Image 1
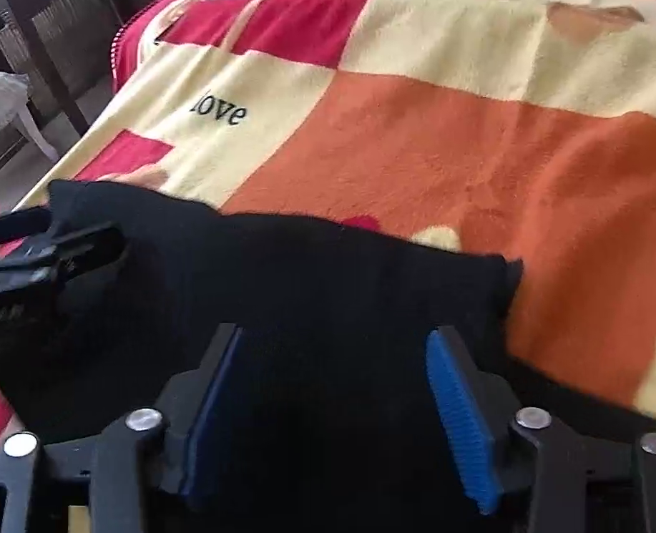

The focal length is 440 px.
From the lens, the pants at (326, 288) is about 163 millimeters away.
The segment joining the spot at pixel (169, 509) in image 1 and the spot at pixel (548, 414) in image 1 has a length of 74 millimeters.
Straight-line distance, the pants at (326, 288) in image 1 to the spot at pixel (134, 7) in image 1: 2541 millimeters.
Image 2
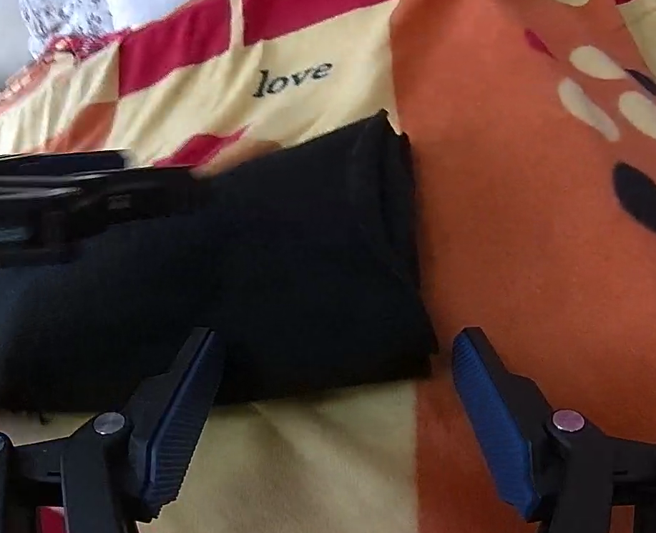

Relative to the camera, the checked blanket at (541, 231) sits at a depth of 131 millimeters.
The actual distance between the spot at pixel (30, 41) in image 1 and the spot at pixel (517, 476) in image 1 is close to 1703 millimeters.
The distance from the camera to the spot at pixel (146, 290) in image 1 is 184 millimeters.
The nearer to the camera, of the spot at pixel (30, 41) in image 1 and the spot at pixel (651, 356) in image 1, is the spot at pixel (651, 356) in image 1.
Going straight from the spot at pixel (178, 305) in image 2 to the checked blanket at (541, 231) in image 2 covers 129 millimeters.
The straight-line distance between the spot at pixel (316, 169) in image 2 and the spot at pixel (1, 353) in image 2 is 173 millimeters.
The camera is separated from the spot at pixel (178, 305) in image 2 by 155 millimeters.
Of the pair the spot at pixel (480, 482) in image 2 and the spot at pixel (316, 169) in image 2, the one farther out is the spot at pixel (316, 169) in image 2.
